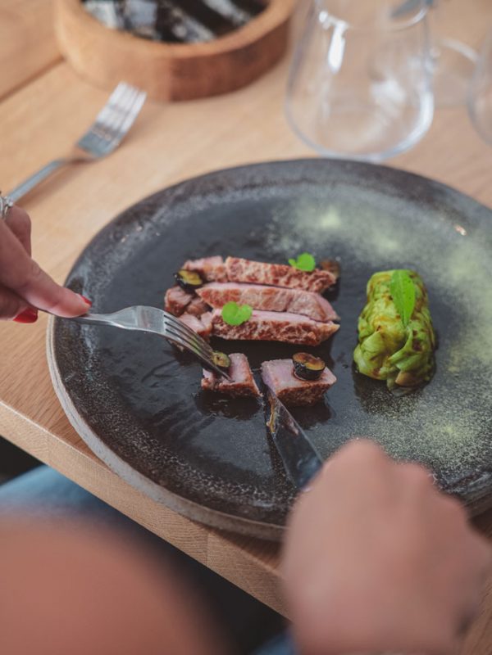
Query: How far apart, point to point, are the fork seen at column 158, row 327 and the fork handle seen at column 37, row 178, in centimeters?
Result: Roughly 21.9 cm.
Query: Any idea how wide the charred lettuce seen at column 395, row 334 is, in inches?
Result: Close to 1.7 in.
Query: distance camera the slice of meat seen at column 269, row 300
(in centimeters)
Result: Looks like 69.9 cm.
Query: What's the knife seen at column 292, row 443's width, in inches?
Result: I'd put it at 0.7 in.
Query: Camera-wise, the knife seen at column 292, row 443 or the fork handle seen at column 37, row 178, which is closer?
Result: The knife is in front.
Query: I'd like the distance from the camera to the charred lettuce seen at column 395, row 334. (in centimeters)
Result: Somewhere near 65.0 cm.
